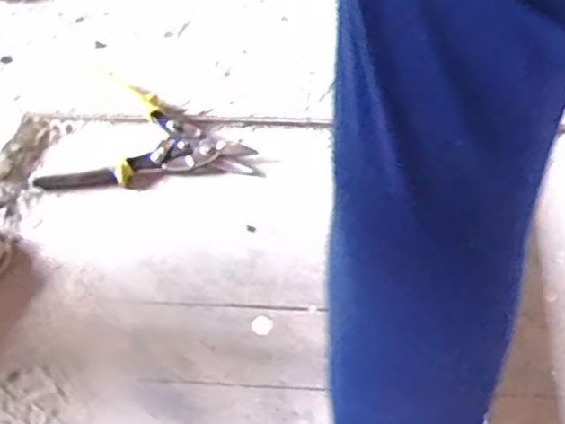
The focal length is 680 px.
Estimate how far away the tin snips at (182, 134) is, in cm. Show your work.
Edge pixels: (30, 183), (259, 172)
True span ≈ 26.3 cm
Span in the image = √((259 - 30)² + (183 - 172)²) = 229 px
Depth = focal length · true span / span in the image = 680 · 26.3 / 229 = 78.1 cm
